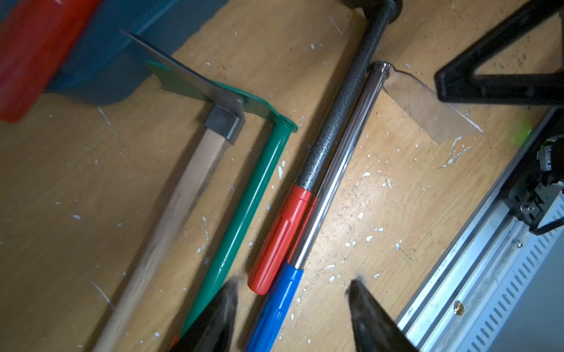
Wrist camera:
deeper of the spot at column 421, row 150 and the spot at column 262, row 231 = spot at column 421, row 150
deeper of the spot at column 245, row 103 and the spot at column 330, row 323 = spot at column 330, row 323
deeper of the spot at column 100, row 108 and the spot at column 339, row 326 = spot at column 339, row 326
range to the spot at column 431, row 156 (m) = 0.272
